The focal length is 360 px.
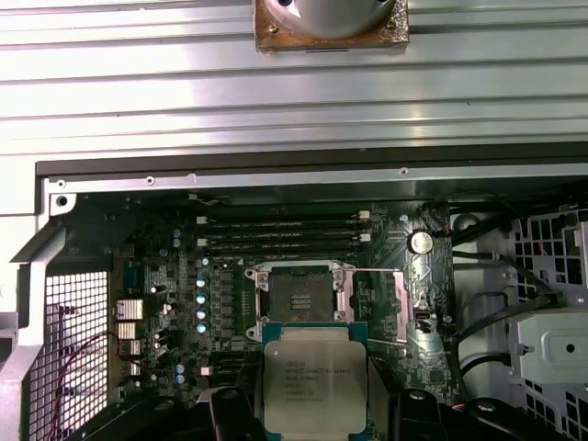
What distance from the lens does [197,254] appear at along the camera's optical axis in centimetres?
34.1

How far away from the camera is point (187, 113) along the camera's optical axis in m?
0.38

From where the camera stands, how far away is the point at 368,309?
336mm

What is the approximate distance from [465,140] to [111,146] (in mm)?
360

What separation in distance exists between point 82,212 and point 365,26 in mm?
307

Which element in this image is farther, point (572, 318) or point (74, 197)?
point (572, 318)

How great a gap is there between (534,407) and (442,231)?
175mm

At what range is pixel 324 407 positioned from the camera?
0.15m

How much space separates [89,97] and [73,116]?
0.03 metres

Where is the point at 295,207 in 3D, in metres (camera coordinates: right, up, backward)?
(0.001, 0.017, -0.343)

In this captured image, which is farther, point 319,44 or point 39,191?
point 319,44

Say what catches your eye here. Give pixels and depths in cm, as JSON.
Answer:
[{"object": "cpu", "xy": [314, 381], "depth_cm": 15.2}]

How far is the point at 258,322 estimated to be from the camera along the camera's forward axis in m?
0.33

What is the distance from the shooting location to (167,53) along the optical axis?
1.240 ft

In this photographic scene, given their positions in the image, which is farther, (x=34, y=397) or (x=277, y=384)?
(x=34, y=397)

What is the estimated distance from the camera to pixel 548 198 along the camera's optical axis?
1.008 ft

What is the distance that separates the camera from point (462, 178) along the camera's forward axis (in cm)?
19.7

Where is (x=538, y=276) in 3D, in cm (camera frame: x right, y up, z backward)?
(21.1, -4.4, -31.0)
